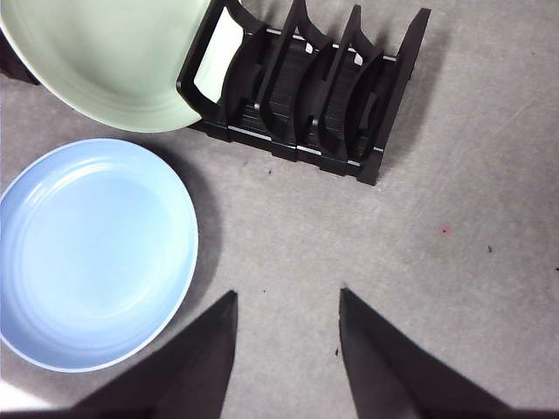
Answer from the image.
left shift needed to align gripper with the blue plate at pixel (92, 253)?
yes
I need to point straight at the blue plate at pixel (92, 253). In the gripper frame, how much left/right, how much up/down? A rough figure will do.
0.18 m left, 0.10 m down
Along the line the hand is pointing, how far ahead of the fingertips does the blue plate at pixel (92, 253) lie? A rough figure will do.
0.22 m
